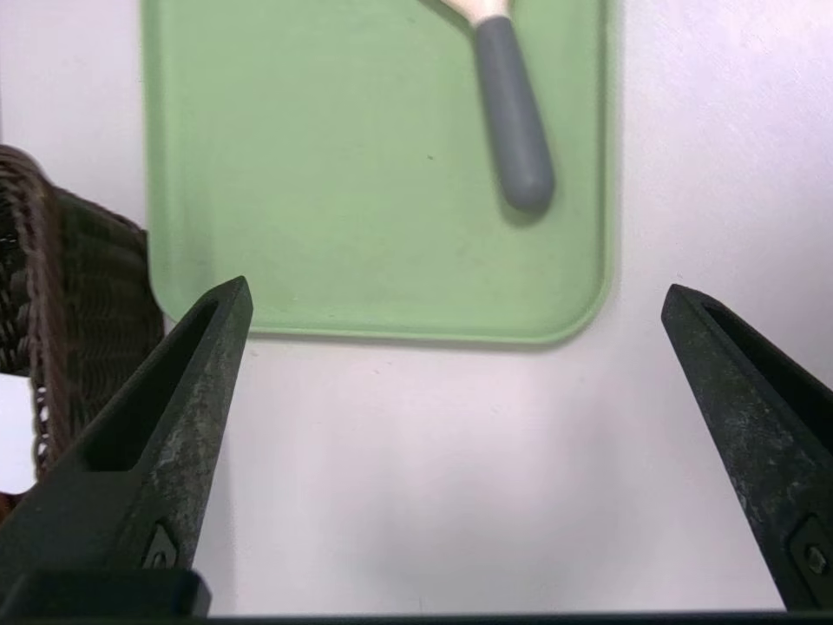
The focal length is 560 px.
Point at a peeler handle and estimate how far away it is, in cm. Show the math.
Location: (514, 131)
Edges: (486, 120), (537, 108)
Size in pixels = sqrt((537 - 486)^2 + (120 - 108)^2) = 52 px
Actual size ≈ 2.2 cm
Depth = focal length * actual size / size in pixels = 560 * 2.2 / 52 = 23.7 cm
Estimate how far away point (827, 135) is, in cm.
21.3
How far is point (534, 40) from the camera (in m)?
0.25
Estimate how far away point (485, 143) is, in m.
0.27
